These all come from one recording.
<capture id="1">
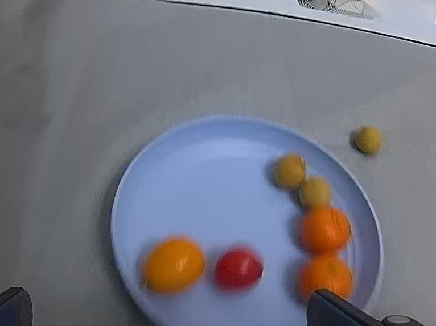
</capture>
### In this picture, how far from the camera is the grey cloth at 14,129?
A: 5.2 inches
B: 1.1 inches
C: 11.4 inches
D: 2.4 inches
C: 11.4 inches

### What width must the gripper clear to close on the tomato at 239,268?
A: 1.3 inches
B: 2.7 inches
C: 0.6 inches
A: 1.3 inches

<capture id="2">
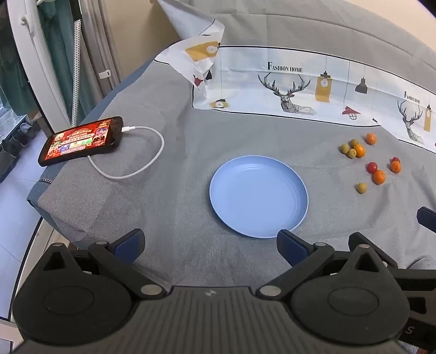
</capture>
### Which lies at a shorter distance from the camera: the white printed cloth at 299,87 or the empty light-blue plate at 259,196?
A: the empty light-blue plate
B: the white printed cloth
A: the empty light-blue plate

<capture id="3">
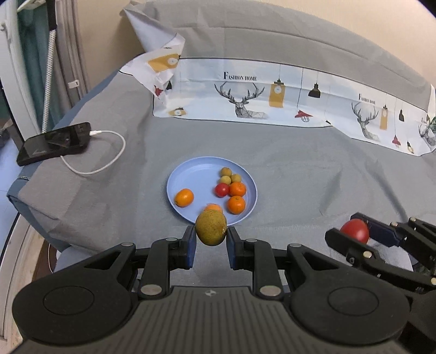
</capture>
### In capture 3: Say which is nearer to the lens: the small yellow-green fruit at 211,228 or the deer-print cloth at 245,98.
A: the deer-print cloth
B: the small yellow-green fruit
B: the small yellow-green fruit

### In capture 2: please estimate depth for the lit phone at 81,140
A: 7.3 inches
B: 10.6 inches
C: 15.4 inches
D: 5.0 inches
B: 10.6 inches

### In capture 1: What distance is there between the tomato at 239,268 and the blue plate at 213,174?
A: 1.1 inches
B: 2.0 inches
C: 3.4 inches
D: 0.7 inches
C: 3.4 inches

